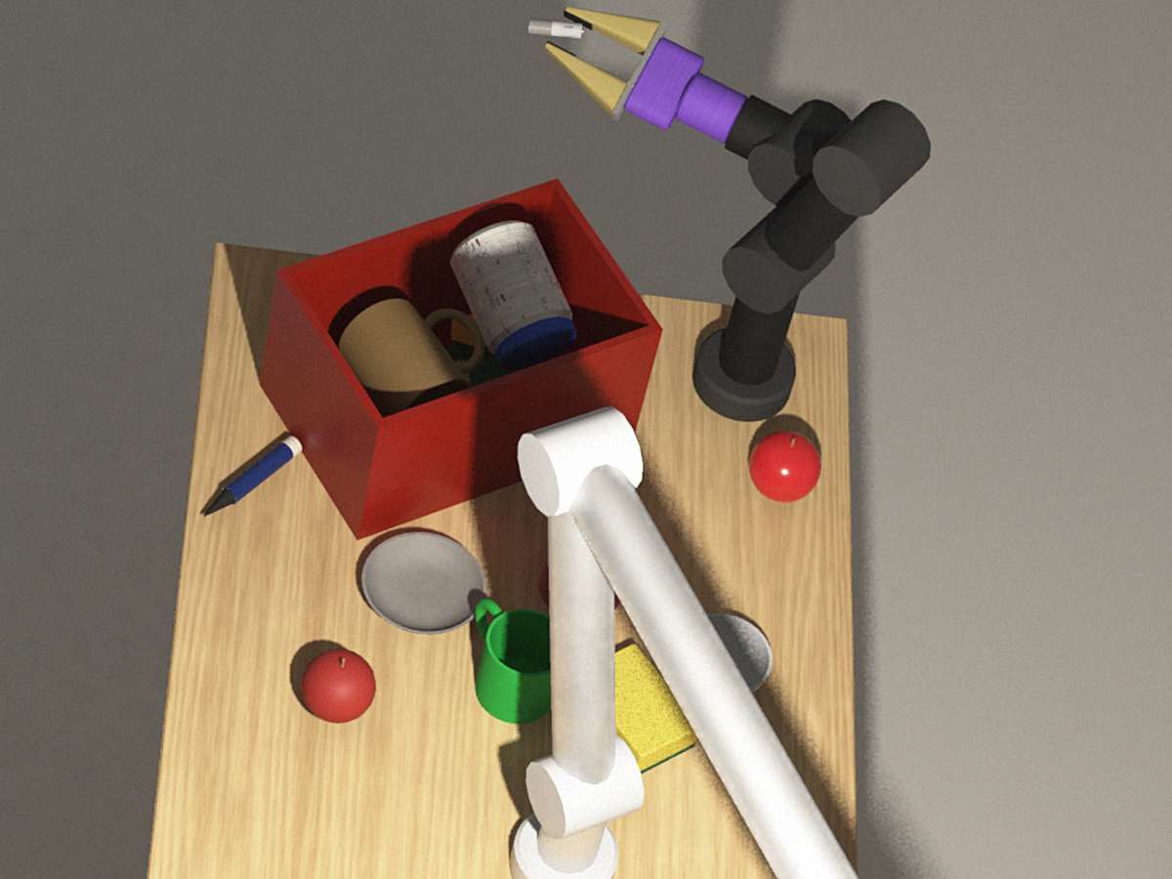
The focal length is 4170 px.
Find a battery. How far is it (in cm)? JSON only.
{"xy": [556, 28], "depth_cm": 391.6}
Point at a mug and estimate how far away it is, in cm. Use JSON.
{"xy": [405, 355], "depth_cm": 383.6}
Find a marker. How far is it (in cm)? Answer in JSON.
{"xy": [256, 474], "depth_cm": 387.9}
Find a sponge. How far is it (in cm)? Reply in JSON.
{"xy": [648, 711], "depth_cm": 376.3}
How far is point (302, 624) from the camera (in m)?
3.804
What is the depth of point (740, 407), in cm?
401.1
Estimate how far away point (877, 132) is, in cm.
371.8
